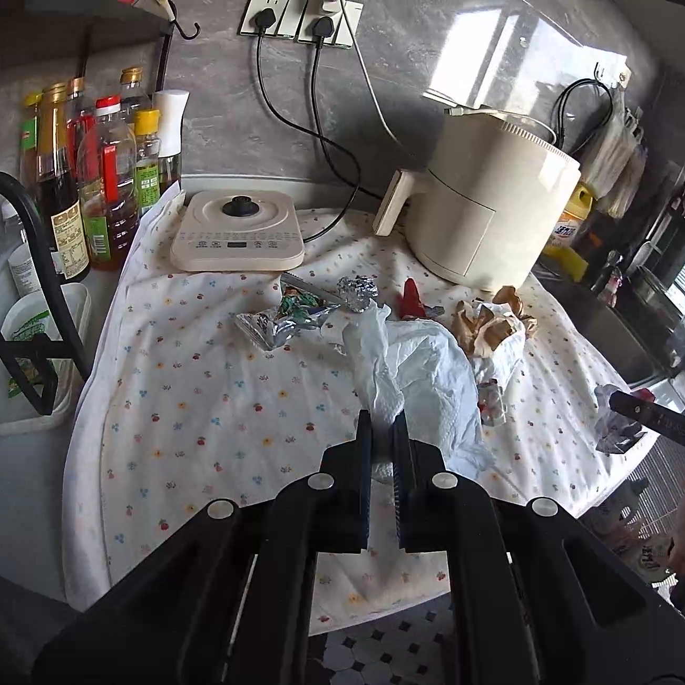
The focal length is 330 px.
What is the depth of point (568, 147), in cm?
58.7
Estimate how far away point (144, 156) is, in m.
0.300
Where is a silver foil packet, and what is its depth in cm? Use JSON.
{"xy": [304, 307], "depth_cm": 29.7}
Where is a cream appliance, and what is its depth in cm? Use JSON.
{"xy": [491, 196], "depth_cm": 37.8}
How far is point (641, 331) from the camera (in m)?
0.625
